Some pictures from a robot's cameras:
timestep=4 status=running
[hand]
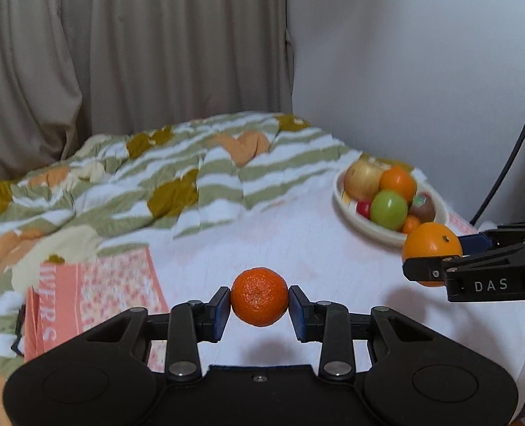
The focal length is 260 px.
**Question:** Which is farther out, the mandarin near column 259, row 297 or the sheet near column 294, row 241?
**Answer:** The sheet is farther.

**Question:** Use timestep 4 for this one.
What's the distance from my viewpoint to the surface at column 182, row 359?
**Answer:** It's 0.063 m away.

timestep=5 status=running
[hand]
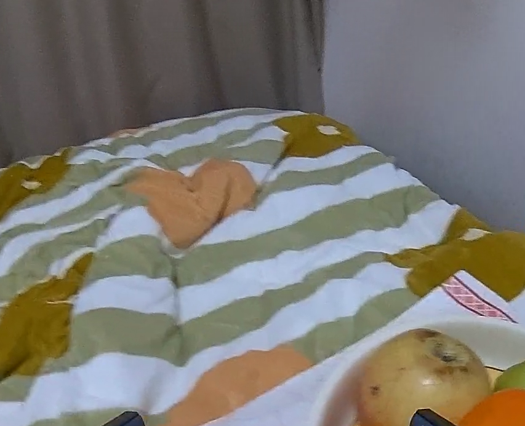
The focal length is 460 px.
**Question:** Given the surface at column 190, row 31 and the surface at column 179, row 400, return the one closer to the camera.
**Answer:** The closer one is the surface at column 179, row 400.

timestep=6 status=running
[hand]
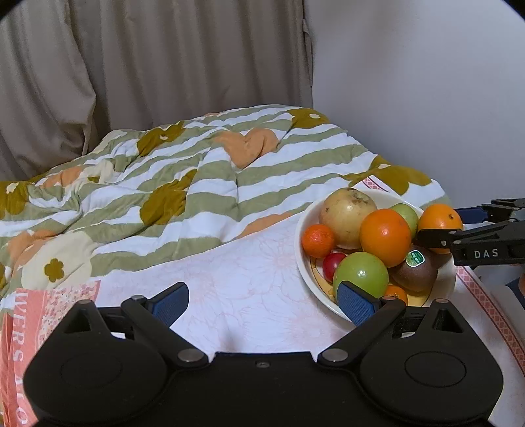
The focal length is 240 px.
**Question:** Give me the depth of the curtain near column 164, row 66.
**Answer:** Depth: 0.931 m.

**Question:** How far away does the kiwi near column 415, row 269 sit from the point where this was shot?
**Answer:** The kiwi near column 415, row 269 sits about 0.213 m away.

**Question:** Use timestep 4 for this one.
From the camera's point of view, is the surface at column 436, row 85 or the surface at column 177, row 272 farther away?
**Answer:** The surface at column 436, row 85 is more distant.

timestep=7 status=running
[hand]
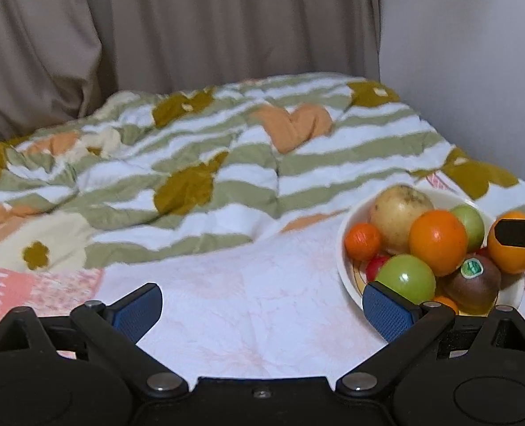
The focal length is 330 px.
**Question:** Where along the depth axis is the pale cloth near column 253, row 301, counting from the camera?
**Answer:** About 0.307 m from the camera.

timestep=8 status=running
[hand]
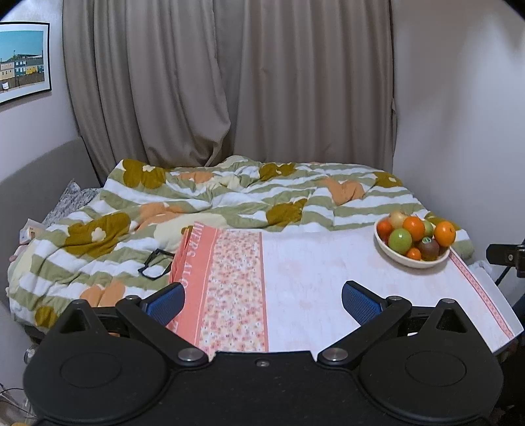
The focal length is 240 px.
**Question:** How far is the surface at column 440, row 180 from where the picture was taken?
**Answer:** Somewhere near 1.019 m.

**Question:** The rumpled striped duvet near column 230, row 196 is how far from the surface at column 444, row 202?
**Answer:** 1.088 m

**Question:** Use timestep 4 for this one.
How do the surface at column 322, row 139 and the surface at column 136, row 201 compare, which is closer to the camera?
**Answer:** The surface at column 136, row 201, by the look of it.

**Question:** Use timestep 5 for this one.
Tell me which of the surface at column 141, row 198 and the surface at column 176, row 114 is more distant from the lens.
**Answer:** The surface at column 176, row 114, it's more distant.

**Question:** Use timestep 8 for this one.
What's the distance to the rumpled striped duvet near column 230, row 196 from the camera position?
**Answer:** Close to 1.095 m.

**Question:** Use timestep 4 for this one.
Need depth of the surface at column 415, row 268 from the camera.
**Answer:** The depth is 0.168 m.

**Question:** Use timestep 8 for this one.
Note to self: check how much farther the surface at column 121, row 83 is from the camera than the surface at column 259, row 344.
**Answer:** The gap is 0.789 m.

